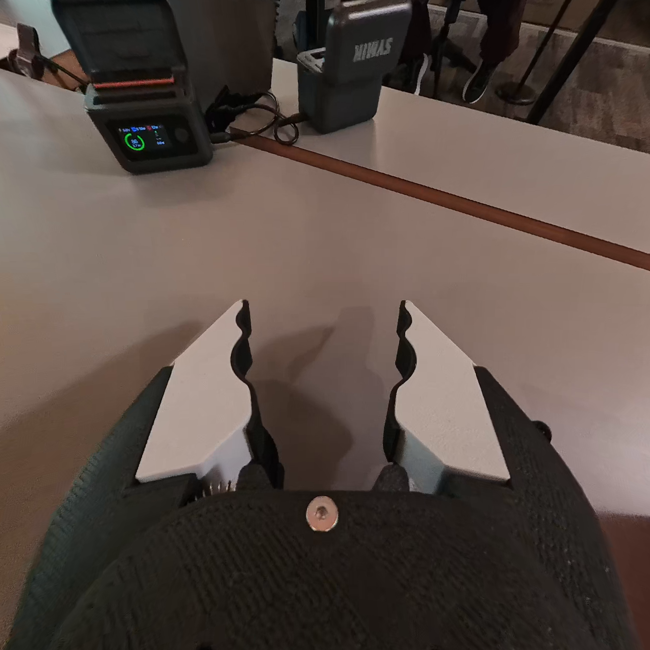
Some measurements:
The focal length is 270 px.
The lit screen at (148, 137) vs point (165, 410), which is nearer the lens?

point (165, 410)

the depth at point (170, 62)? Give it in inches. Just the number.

8.6

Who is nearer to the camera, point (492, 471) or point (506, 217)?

point (492, 471)

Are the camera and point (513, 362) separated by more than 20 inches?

no

